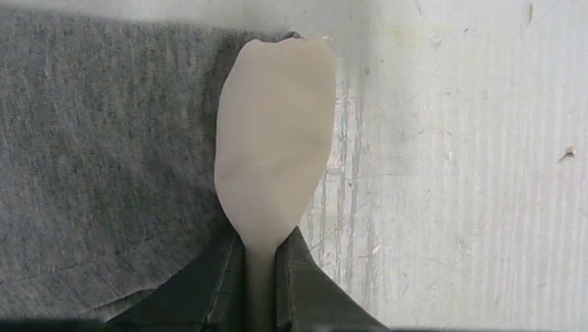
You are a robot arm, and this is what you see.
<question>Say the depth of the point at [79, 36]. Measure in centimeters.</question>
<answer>13.7 cm</answer>
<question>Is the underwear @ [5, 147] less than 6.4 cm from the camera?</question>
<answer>no</answer>
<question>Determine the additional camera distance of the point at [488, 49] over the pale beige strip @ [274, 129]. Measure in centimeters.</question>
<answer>4.2 cm</answer>
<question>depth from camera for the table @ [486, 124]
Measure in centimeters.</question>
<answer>16.5 cm</answer>
